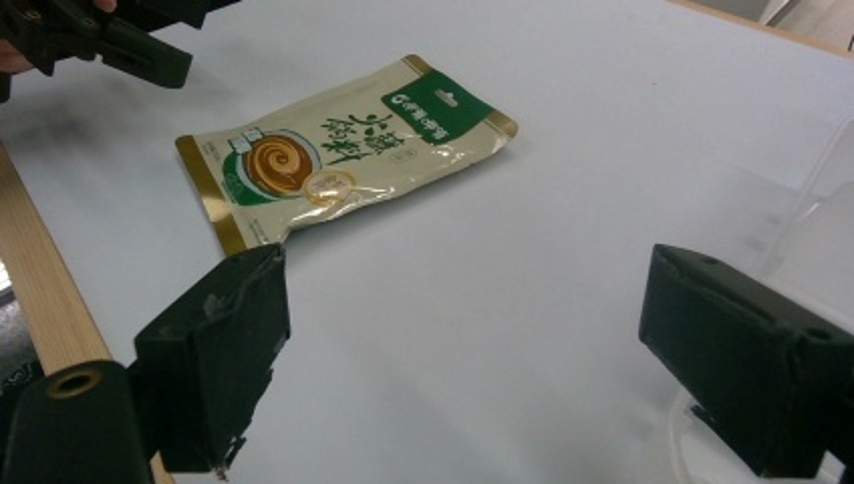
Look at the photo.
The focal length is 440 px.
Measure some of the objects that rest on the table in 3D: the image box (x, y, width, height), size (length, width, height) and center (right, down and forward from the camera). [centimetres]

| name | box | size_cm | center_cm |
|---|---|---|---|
| beige green food packet | [175, 56, 343, 198] | [18.0, 11.8, 1.6] | [-5.2, -6.3, 27.7] |

